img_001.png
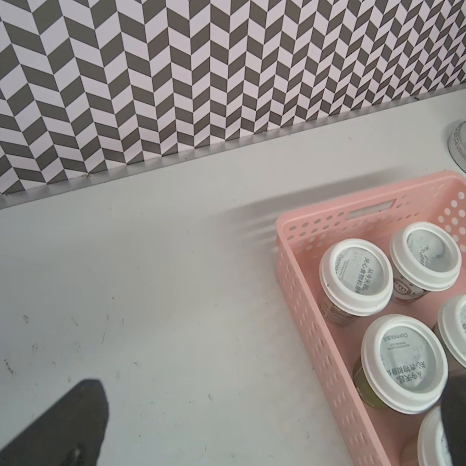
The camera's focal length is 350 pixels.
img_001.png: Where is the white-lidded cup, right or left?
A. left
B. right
B
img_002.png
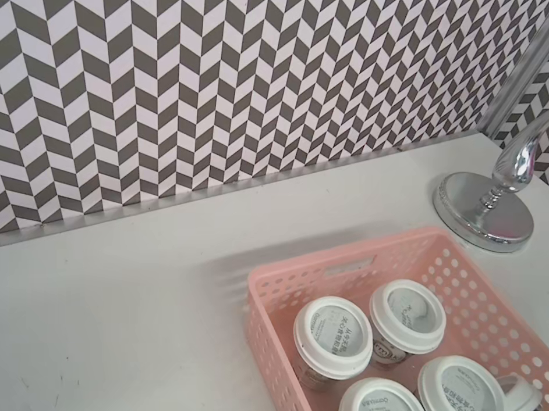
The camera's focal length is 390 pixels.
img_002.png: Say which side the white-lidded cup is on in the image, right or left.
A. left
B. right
B
